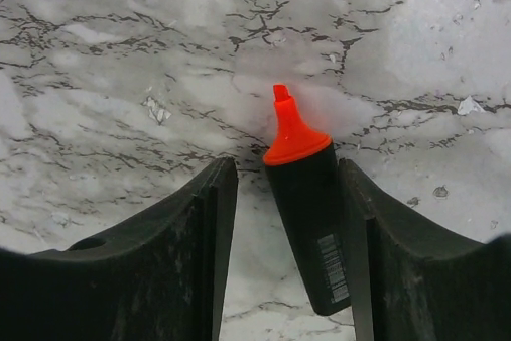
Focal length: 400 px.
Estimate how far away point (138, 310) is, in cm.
6.2
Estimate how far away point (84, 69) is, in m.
0.153
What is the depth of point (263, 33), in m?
0.148
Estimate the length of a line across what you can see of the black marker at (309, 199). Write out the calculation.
True span ≈ 9.5 cm
Opposite edges: (282, 83), (335, 311)
Apparent span = √((335 − 282)² + (311 − 83)²) = 234 px
